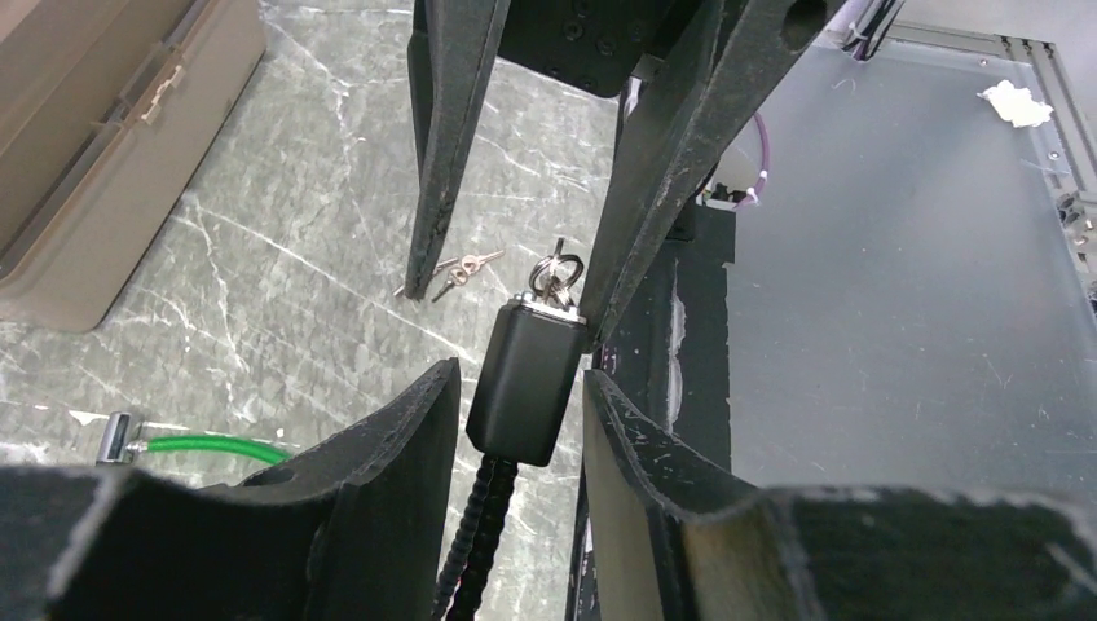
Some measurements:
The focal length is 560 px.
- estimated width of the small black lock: 0.7 inches
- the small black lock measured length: 1.3 inches
